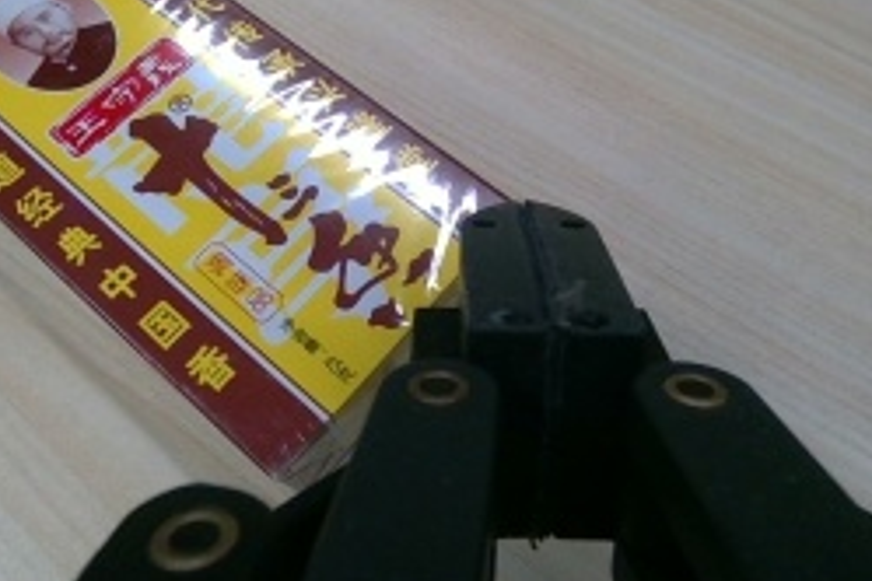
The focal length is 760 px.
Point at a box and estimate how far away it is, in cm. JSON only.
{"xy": [229, 197], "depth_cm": 13.2}
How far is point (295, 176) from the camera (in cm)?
13.4
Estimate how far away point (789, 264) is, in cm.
15.0
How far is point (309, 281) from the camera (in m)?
0.126
